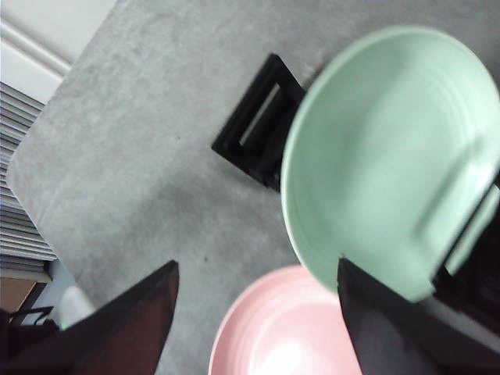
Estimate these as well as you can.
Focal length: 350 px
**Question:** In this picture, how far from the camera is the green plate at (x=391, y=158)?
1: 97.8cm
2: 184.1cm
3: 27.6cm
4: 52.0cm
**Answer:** 3

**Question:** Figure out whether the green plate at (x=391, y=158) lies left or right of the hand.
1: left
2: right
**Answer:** 2

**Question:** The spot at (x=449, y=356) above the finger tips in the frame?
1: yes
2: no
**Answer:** 2

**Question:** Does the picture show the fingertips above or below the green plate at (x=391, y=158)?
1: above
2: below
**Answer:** 2

